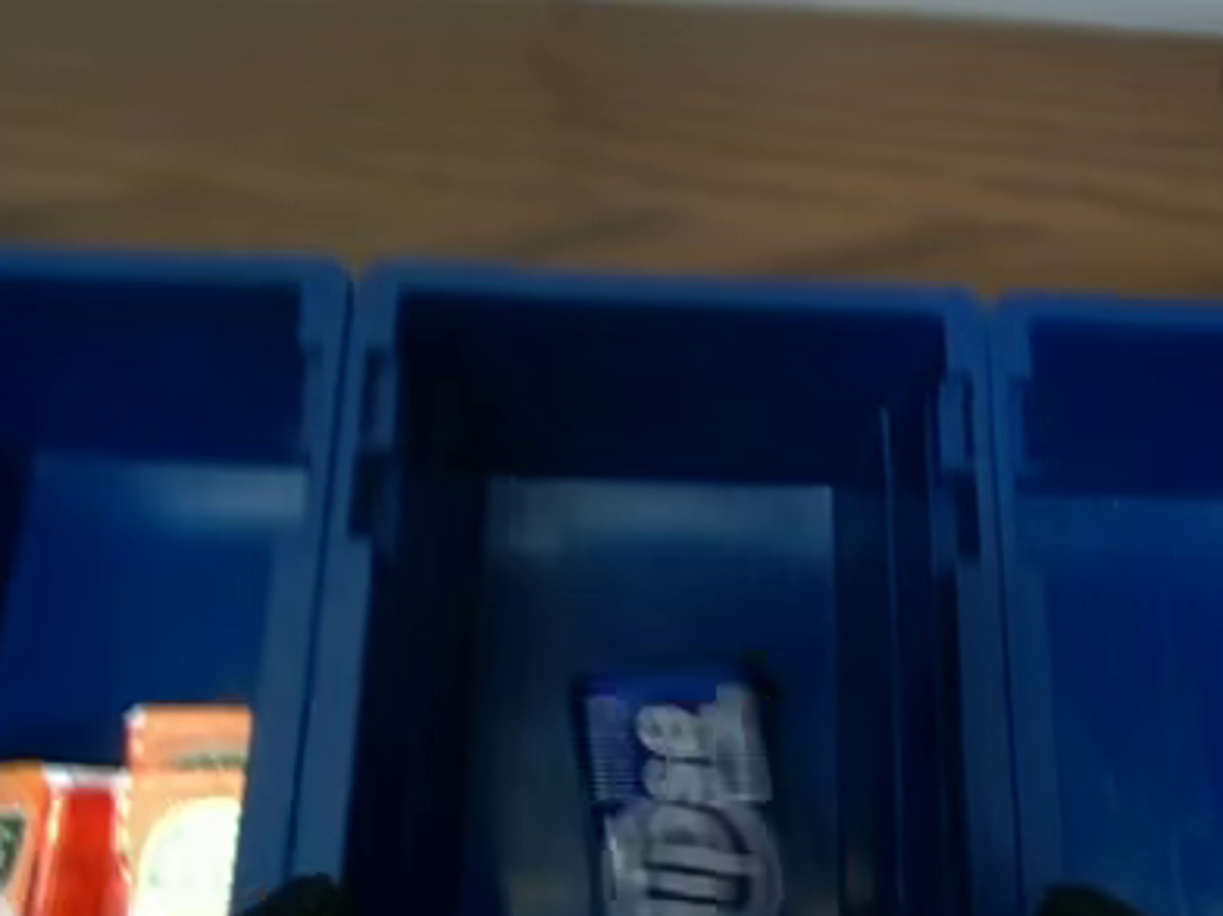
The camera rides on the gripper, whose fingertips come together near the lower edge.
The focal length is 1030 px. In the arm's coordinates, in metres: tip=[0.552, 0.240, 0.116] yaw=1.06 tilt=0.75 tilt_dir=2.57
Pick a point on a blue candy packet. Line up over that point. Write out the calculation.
Blue candy packet: pixel (689, 861)
Where the gripper would land: (684, 863)
Error right in the picture ≈ 0.001 m
Error up in the picture ≈ 0.000 m
Picture right, in the arm's axes = (cos(yaw), sin(yaw)) = (cos(1.06), sin(1.06)) = (0.489, 0.872)
Picture up, in the arm's axes = (-sin(yaw), cos(yaw)) = (-0.872, 0.489)
Move = error right * picture right + error up * picture up = 0.001 * (0.489, 0.872) + 0.000 * (-0.872, 0.489) = (0.000, 0.001) m
Goal = tip + move = (0.552, 0.240) + (0.000, 0.001) = (0.552, 0.241) m
Distance to move = sqrt(0.000^2 + 0.001^2) = 0.001 m
Lined up before moving (within 0.02 m)? 0.001 < 0.02, so yes
